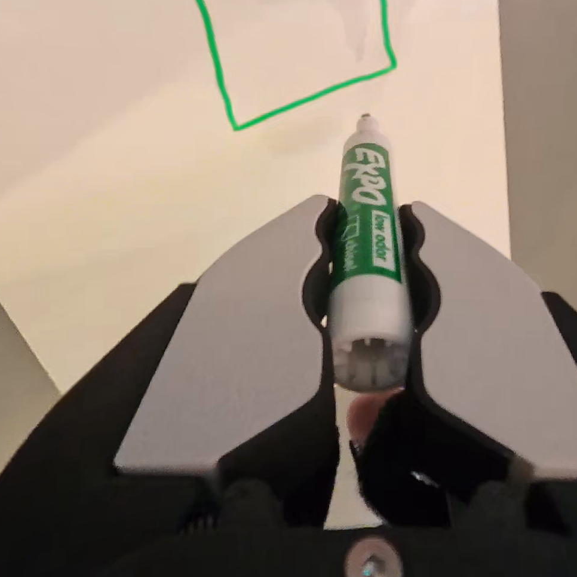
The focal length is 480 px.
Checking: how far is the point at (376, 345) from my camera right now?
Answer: approx. 9.1 centimeters
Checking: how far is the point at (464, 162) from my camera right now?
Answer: approx. 21.5 centimeters
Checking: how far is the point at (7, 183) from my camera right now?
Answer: approx. 19.5 centimeters
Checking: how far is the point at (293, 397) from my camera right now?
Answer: approx. 7.5 centimeters
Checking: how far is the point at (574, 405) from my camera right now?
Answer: approx. 6.7 centimeters
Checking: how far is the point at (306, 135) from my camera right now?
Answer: approx. 19.9 centimeters
